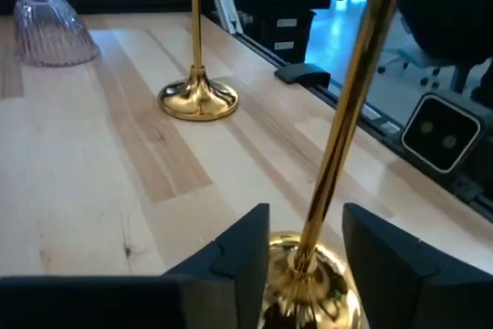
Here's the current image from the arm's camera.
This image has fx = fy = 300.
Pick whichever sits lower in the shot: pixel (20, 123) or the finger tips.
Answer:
The finger tips.
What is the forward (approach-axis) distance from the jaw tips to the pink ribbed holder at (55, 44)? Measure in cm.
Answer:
20.1 centimetres.
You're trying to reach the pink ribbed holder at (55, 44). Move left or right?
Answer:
Left.
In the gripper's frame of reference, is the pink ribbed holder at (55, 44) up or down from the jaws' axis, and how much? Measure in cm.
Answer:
Up by 7.0 centimetres.
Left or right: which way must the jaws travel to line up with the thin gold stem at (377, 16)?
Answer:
Right.
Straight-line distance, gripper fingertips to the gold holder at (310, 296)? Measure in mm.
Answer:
33 millimetres.
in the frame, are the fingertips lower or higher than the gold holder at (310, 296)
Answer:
Higher.
